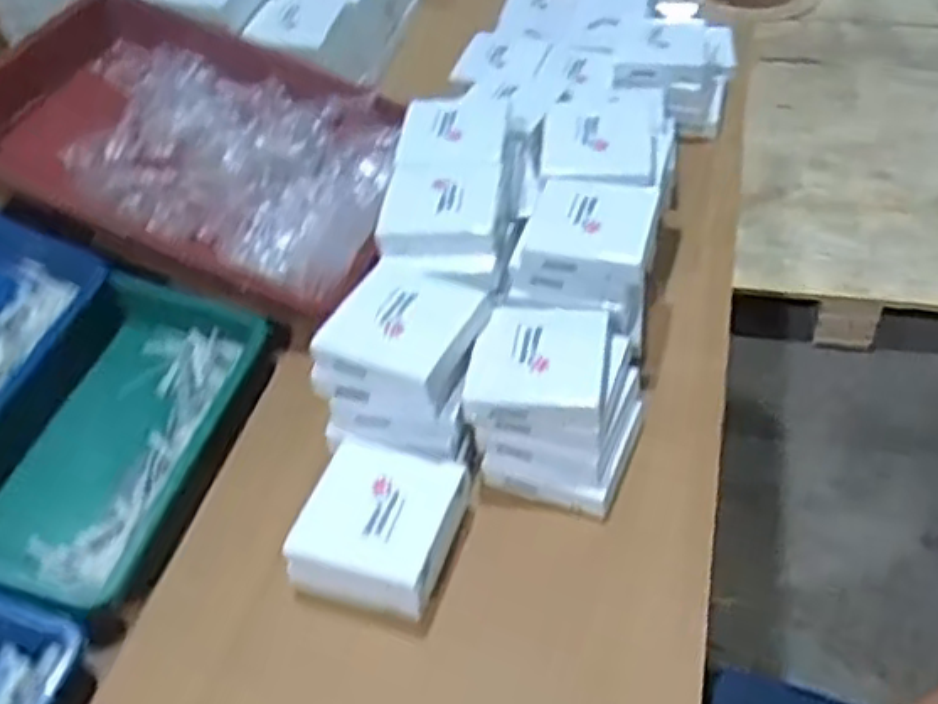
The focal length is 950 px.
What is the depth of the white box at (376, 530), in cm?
58.9
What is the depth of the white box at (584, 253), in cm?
69.2
